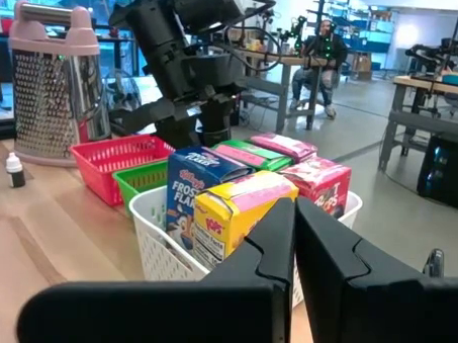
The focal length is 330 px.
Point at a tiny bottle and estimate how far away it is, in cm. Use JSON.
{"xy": [13, 164], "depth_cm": 44.1}
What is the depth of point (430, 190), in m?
2.146
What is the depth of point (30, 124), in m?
0.526
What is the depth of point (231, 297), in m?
0.034
